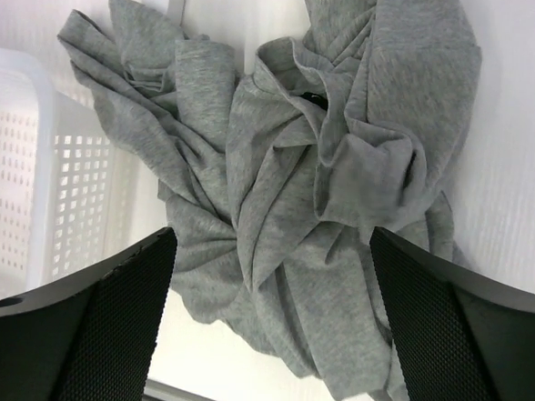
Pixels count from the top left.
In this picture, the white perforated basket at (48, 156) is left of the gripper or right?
left

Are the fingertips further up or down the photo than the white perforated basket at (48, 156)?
down

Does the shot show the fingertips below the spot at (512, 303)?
no

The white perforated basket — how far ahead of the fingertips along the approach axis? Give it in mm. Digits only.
86

